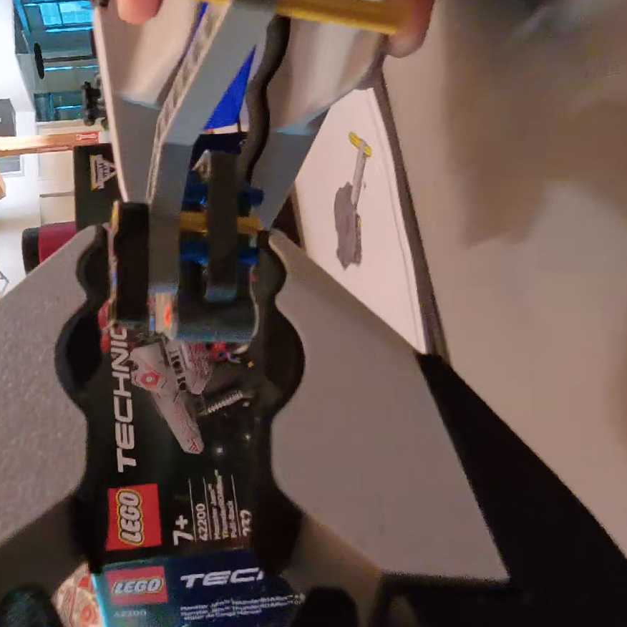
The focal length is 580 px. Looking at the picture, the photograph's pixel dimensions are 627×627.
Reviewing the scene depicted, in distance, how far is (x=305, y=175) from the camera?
1.095 feet

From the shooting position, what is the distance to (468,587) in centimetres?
6.9

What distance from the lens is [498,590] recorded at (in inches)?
2.74

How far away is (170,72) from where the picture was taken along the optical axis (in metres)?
0.134

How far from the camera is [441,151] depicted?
0.639ft

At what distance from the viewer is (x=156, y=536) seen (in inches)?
11.21

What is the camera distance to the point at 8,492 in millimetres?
65
